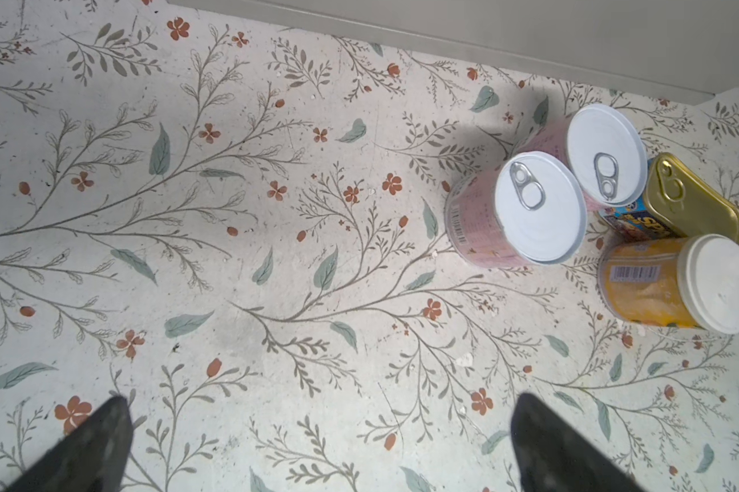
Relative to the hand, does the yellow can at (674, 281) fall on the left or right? Right
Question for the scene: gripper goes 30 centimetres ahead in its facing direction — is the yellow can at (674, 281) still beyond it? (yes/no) No
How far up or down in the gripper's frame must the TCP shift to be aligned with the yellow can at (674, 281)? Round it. 9 centimetres down
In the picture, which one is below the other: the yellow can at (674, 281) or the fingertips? The fingertips
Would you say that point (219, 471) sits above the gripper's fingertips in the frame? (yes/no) No
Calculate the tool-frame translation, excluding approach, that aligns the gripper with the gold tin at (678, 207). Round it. 30 centimetres right; 6 centimetres down
